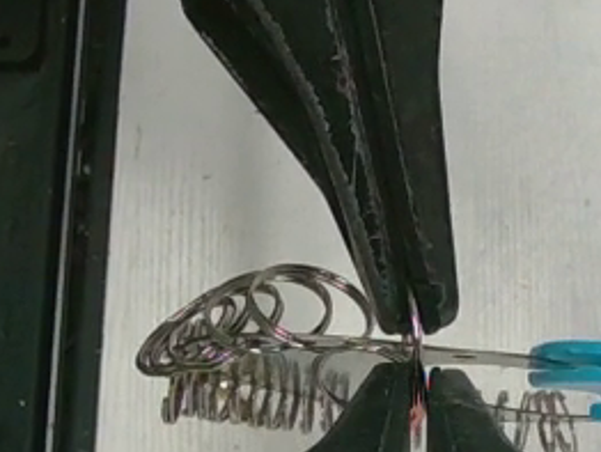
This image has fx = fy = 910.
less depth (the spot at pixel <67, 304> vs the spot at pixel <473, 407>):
the spot at pixel <473, 407>
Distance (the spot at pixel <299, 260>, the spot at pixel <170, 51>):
0.119 meters
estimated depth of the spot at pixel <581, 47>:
0.419 meters
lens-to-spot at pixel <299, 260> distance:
0.404 meters
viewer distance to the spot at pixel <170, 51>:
0.440 meters
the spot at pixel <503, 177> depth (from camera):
0.405 meters
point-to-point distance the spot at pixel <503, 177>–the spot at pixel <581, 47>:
0.076 meters
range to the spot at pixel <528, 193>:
0.401 meters
